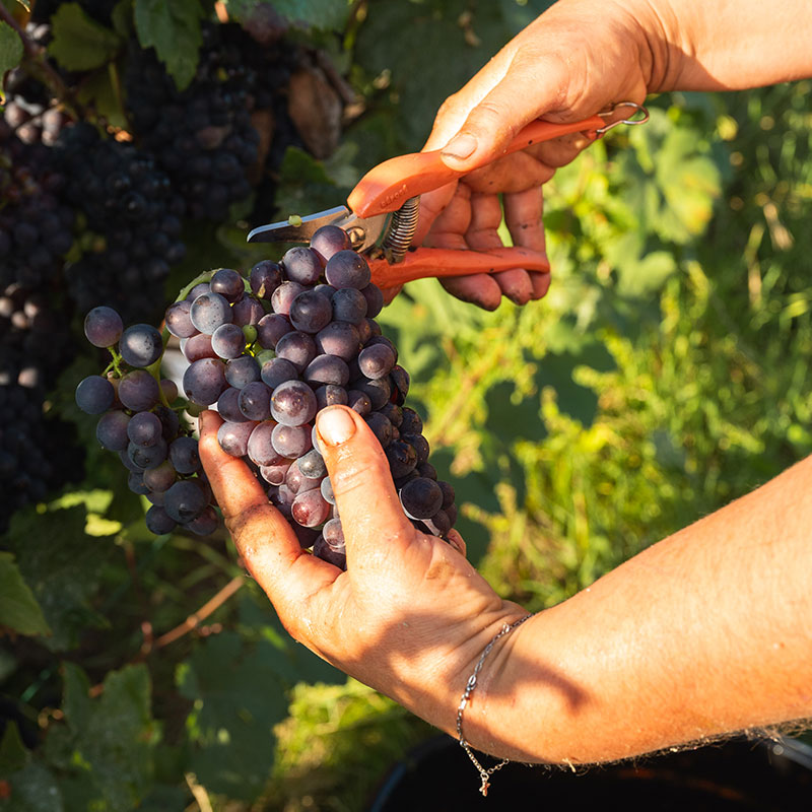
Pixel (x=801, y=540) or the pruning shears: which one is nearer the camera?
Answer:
Going with pixel (x=801, y=540).
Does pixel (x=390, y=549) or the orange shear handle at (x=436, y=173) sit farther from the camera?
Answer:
The orange shear handle at (x=436, y=173) is more distant.
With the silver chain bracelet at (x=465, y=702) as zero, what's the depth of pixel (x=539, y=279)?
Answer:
Depth difference is 18.8 cm.
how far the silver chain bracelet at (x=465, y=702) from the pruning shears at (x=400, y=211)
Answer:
Somewhere around 22.7 cm.
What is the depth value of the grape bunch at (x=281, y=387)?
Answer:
Somewhere near 49.3 cm.
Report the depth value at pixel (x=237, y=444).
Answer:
51.7 cm.
